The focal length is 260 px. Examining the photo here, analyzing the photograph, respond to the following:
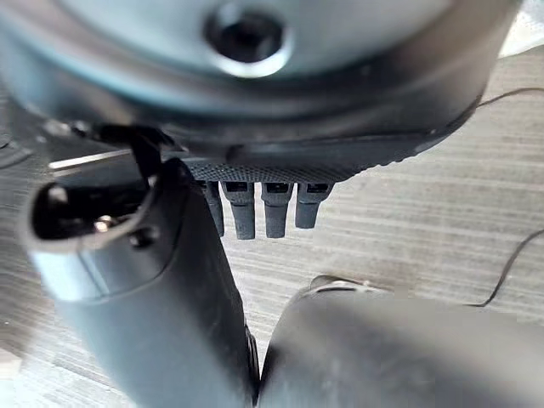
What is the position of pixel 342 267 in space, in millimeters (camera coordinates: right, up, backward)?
(175, -130, -618)

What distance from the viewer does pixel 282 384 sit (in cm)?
9.3

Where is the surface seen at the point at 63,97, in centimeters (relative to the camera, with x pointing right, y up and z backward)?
(-3.5, 2.0, -4.4)

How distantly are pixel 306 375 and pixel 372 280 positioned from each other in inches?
22.11

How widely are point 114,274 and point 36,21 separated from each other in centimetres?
4.0

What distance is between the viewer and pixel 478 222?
0.550 m

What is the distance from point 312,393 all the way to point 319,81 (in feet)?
0.298

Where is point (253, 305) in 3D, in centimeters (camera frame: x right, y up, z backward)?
(-4.5, -24.3, -67.6)

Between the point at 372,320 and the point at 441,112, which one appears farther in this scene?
the point at 372,320

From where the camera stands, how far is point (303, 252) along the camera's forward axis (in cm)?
64.9

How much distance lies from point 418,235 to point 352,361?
22.88 inches

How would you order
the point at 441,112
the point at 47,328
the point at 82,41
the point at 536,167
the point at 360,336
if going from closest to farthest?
the point at 82,41
the point at 441,112
the point at 360,336
the point at 536,167
the point at 47,328

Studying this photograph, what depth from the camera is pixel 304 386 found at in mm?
87

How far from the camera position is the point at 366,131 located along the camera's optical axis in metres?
0.062

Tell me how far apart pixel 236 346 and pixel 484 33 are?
90 mm

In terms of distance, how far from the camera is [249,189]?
121 millimetres

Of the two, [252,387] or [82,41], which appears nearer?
[82,41]

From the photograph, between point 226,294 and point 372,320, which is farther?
point 372,320

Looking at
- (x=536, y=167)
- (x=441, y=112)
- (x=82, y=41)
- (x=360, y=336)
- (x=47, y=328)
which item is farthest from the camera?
(x=47, y=328)

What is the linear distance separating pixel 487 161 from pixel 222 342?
2.330ft

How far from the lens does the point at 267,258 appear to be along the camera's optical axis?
0.676m

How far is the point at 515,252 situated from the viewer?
52.3 centimetres

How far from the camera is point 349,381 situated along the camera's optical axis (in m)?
0.080
